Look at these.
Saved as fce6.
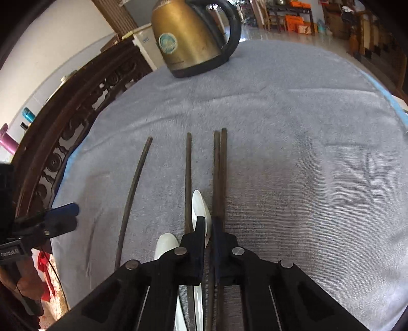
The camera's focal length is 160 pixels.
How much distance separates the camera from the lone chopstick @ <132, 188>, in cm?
18.9 centimeters

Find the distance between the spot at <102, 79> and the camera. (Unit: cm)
42.4 centimeters

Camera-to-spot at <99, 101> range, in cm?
43.8 centimeters

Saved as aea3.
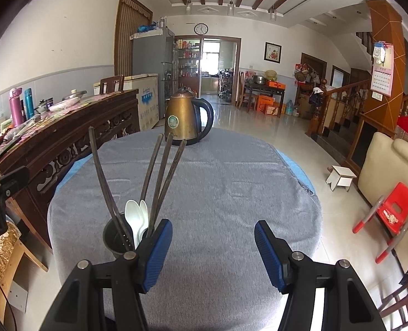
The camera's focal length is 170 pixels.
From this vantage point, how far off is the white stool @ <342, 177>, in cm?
131.7 centimeters

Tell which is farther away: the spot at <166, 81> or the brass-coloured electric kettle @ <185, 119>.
the spot at <166, 81>

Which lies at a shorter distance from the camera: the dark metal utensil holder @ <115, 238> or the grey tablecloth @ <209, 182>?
the dark metal utensil holder

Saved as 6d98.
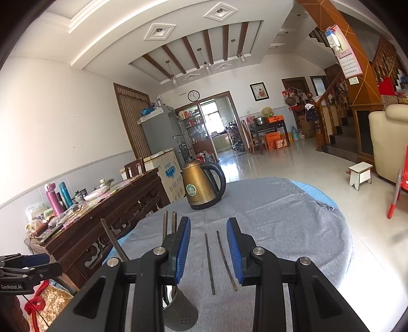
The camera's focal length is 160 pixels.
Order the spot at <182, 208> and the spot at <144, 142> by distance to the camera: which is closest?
the spot at <182, 208>

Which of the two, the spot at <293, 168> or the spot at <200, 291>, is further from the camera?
the spot at <293, 168>

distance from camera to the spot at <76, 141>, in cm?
136.1 centimeters

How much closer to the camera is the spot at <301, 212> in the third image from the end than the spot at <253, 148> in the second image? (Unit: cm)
57.9 centimeters

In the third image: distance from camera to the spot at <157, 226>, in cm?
66.8 centimeters

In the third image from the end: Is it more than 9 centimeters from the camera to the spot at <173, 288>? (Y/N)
N

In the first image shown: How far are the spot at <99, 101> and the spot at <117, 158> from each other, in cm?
41.6 centimeters

